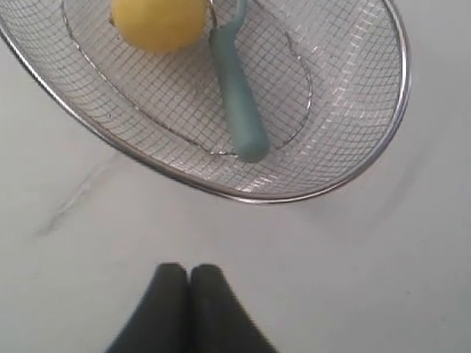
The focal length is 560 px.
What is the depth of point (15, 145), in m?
0.39
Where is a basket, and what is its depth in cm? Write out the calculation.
Position in the image: (389, 24)
Edges: (16, 56), (407, 56)
Span in pixels = 407 - 16 = 391 px
True span ≈ 24.5 cm
Depth = focal length × true span / span in pixels = 560 × 24.5 / 391 = 35.1 cm
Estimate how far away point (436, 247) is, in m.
0.40
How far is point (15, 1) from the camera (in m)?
0.39
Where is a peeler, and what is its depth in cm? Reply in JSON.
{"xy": [237, 93], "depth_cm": 38.9}
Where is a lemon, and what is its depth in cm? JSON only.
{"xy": [157, 9], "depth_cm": 37.3}
